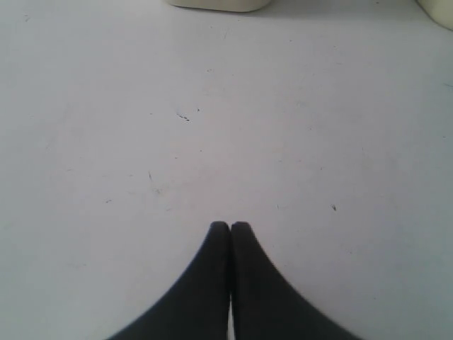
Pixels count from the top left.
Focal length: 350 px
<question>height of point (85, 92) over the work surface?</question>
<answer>About 0.0cm</answer>
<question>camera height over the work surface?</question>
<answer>About 21.3cm</answer>
